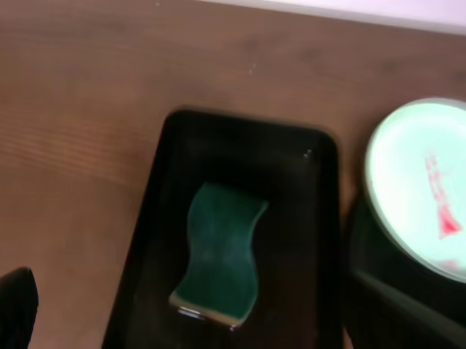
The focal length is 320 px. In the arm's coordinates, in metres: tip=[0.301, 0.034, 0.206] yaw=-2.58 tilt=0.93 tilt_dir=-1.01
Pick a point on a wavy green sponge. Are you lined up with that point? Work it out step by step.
Wavy green sponge: pixel (221, 254)
Where the gripper would land if lowered straight down: (186, 319)
Gap right in the image ≈ 0.031 m
Gap up in the image ≈ 0.054 m
Image right, in the arm's axes = (cos(yaw), sin(yaw)) = (cos(-2.58), sin(-2.58)) = (-0.846, -0.533)
Image up, in the arm's axes = (-sin(yaw), cos(yaw)) = (0.533, -0.846)
Move = gap right × image right + gap up × image up = 0.031 × (-0.846, -0.533) + 0.054 × (0.533, -0.846) = (0.003, -0.062) m
Target = tip + move = (0.301, 0.034) + (0.003, -0.062) = (0.304, -0.028) m
Length of the move = √(0.003² + (-0.062)²) = 0.062 m
Lined up (within 0.02 m)? 0.062 ≥ 0.02, so no
